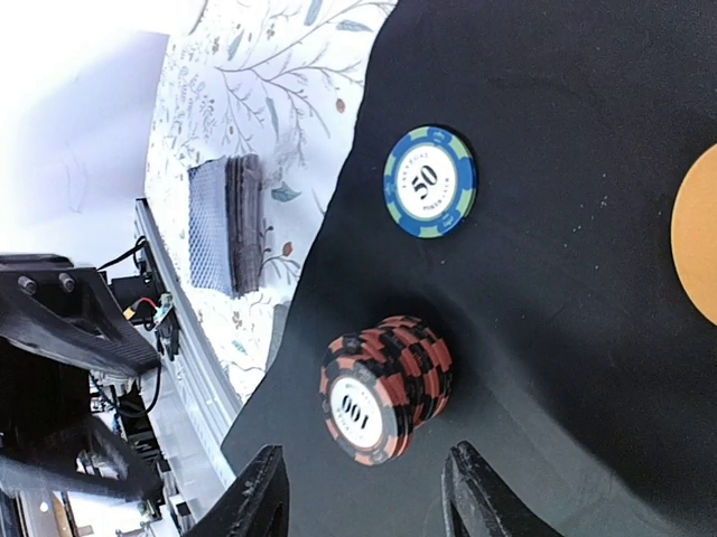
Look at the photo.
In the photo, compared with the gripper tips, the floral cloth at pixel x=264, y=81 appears higher.
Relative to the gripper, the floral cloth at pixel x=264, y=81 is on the left.
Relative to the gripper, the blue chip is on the right.
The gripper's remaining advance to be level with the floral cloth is 18.6 cm.
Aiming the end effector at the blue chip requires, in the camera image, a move up.
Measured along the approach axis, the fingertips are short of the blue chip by 6.8 cm.
